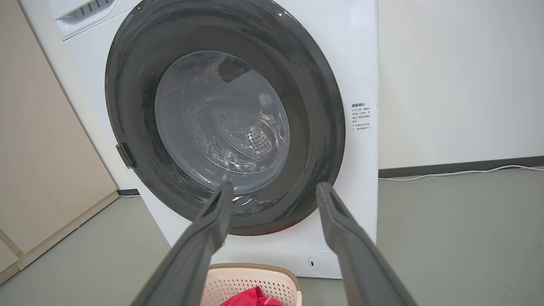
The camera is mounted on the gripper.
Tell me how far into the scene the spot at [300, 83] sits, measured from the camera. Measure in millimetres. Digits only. 305
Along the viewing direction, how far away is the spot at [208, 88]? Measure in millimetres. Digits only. 397
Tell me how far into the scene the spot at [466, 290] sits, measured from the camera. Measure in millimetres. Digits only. 439
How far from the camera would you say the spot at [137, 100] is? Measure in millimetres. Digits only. 388
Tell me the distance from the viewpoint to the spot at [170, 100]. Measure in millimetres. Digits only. 415
